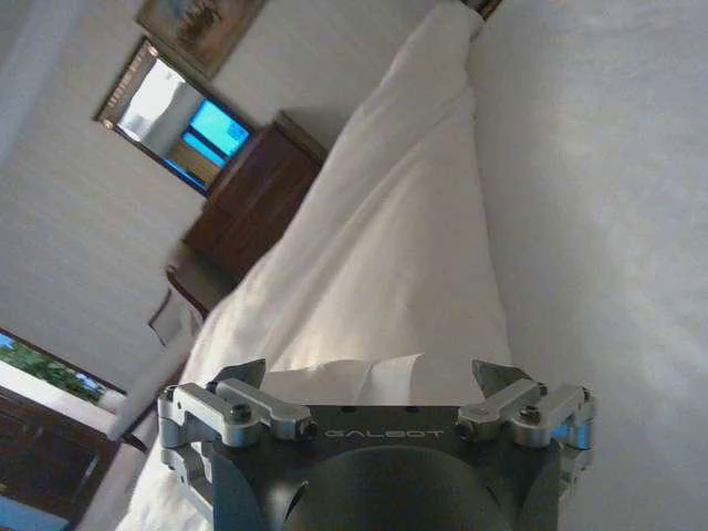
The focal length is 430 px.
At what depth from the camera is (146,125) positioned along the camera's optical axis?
3190 millimetres

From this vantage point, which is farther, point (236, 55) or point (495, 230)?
point (236, 55)

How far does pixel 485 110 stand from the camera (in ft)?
3.23

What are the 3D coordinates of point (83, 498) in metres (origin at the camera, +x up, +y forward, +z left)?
(-2.269, 4.265, 2.631)

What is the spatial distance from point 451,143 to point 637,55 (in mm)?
296

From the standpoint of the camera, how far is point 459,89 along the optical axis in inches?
37.56

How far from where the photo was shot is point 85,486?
4330mm

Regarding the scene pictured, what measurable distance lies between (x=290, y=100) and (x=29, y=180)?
7.042 feet

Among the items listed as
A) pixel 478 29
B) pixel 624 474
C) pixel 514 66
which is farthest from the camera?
pixel 478 29

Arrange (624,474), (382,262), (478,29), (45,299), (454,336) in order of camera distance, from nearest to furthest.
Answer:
(624,474) < (454,336) < (382,262) < (478,29) < (45,299)

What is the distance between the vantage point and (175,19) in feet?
9.59

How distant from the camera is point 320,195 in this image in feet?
2.44

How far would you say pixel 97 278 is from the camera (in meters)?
3.77

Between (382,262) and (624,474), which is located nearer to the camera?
(624,474)

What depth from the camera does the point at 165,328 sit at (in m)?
3.95

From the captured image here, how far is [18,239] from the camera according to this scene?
3.58 meters

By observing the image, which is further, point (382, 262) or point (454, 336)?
point (382, 262)

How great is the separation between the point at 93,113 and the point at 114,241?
3.381ft

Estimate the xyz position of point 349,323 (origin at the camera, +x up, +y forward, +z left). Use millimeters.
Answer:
(-63, 507, 0)

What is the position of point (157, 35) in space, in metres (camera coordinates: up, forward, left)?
(1.610, 2.961, 1.319)

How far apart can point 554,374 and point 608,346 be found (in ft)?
0.19

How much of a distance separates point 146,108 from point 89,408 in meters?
3.49

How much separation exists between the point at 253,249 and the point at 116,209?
126.1cm
